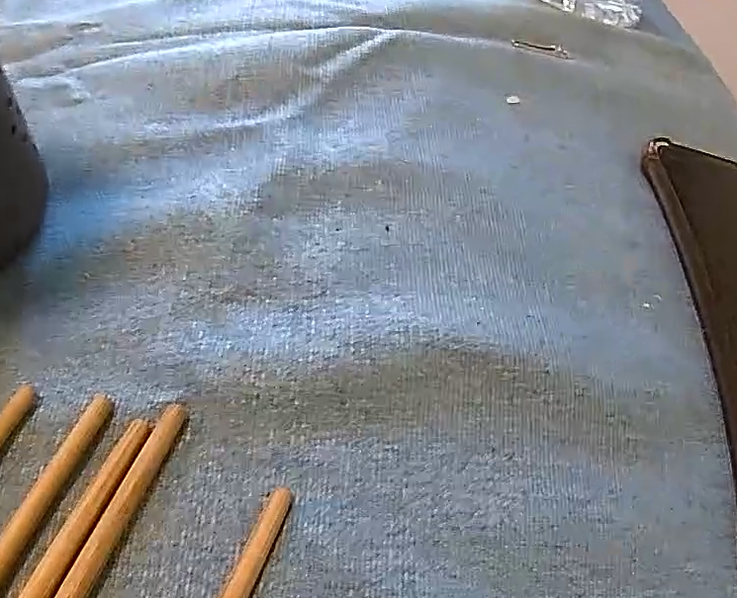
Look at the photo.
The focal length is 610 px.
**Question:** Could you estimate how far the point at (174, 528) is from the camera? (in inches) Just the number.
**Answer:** 4.8

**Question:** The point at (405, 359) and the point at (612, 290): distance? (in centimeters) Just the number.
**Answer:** 7.5

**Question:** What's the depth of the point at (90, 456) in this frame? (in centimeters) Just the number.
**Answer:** 13.0

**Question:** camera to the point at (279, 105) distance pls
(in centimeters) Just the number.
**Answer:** 21.0

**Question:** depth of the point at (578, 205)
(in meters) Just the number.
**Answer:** 0.199

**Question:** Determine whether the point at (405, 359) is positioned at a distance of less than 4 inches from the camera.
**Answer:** no

